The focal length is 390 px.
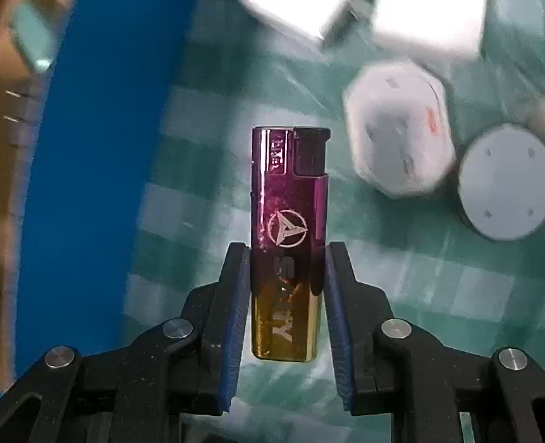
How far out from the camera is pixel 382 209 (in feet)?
0.671

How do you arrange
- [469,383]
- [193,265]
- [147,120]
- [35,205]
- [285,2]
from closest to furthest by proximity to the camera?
[469,383], [35,205], [285,2], [147,120], [193,265]

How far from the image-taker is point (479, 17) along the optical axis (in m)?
0.156

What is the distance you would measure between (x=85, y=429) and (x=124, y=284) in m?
0.177

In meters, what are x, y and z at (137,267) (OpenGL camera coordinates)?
(-0.084, -0.031, -0.233)

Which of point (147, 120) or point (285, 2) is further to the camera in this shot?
point (147, 120)

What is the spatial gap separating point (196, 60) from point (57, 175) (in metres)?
0.114

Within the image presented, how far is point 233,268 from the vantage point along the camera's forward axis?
0.346 feet

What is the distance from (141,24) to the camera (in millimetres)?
159

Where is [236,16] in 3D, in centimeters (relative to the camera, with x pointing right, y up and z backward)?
(-2.2, 11.9, -20.4)

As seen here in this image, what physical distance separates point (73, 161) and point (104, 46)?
49 mm

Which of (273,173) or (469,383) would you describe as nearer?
(469,383)

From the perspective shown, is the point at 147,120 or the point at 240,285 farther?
the point at 147,120

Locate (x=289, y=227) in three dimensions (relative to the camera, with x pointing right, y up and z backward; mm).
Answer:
(5, -2, -114)

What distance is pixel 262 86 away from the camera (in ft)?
0.680

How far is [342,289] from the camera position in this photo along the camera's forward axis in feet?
0.315

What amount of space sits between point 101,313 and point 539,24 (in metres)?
0.314

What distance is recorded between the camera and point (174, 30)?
19.1 centimetres

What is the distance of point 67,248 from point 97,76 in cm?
7.7

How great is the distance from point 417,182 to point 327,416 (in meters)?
0.153

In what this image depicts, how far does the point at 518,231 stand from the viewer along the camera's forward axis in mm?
167

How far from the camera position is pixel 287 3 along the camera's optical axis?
17.3 centimetres

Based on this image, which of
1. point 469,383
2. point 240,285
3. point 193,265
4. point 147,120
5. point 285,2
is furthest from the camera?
point 193,265
